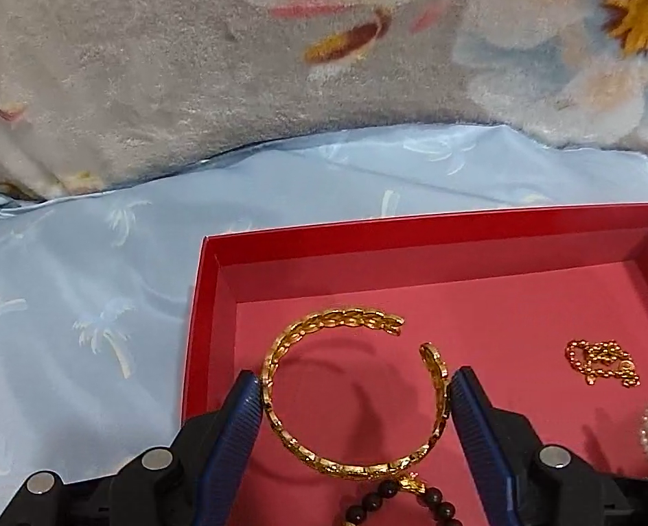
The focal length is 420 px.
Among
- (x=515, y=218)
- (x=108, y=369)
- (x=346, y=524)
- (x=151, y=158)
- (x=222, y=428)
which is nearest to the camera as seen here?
(x=222, y=428)

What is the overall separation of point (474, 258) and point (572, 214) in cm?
5.4

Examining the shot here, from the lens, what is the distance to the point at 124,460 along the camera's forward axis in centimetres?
16.7

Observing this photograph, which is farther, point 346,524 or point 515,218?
point 515,218

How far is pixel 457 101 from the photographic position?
26.8 cm

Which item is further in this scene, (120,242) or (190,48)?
(120,242)

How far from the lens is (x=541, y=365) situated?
175mm

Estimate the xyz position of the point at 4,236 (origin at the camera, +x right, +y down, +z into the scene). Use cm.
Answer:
(-25.3, -2.1, 26.2)

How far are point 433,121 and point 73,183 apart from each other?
0.30m

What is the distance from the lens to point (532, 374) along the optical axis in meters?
0.17

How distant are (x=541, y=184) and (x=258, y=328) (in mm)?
201

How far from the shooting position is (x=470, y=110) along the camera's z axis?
0.895 ft

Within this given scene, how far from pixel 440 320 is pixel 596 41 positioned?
0.21 metres

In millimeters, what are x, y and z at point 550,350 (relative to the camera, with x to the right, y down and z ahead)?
(109, 42, 180)

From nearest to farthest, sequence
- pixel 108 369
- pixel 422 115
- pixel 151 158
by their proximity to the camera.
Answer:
pixel 108 369 < pixel 422 115 < pixel 151 158

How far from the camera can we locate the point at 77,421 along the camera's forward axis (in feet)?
0.59

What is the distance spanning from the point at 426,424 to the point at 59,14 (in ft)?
1.02

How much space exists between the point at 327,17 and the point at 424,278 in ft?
0.52

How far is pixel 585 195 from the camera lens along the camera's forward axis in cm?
24.7

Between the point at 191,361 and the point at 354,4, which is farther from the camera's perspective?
the point at 354,4

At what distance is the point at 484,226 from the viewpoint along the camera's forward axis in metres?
0.18

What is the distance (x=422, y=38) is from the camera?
0.23m

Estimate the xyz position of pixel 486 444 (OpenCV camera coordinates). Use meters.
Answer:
(0.035, 0.040, 0.082)
